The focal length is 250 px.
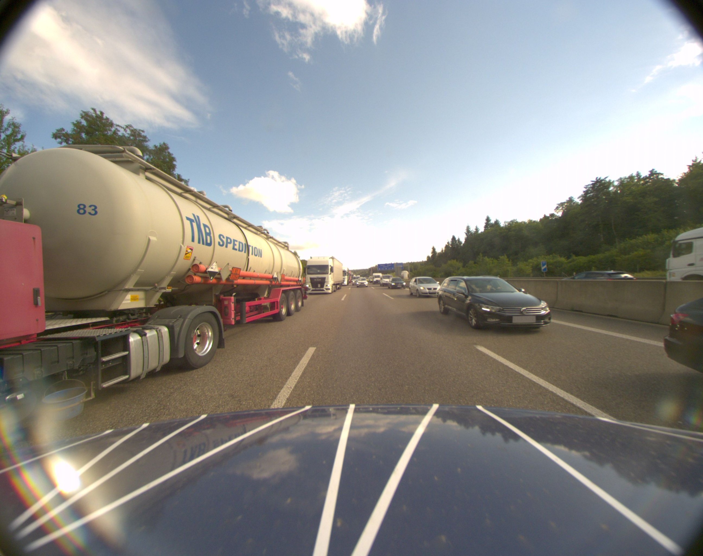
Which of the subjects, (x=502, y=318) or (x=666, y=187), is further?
(x=666, y=187)

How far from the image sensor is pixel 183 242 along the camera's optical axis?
14.2 feet

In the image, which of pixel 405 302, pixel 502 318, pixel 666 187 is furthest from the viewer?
pixel 666 187

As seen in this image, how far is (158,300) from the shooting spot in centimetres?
347

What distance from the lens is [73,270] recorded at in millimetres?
3100

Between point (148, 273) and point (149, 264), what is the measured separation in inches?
6.5

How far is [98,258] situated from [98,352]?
1223mm

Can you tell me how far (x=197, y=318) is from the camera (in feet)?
14.2

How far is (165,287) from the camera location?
4.20 meters

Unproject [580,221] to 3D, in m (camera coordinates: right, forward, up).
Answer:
(62.07, 67.50, 16.09)

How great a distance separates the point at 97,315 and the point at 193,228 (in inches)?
79.1

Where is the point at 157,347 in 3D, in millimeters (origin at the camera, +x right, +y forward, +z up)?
(-2824, 3567, -970)

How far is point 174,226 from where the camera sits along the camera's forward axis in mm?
4175

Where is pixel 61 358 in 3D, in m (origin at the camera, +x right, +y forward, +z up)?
(-3.13, 2.65, -0.83)

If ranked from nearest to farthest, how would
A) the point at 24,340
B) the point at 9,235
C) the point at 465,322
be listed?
the point at 24,340 < the point at 9,235 < the point at 465,322

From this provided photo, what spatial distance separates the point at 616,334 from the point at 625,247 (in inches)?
1916

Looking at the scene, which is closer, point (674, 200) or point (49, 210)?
point (49, 210)

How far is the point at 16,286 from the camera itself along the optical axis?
2.31 meters

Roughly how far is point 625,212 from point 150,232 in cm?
10643

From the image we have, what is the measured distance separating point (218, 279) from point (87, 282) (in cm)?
199

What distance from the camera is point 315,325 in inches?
353

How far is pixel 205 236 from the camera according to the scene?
4.99 m

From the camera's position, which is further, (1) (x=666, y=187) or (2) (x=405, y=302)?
(1) (x=666, y=187)
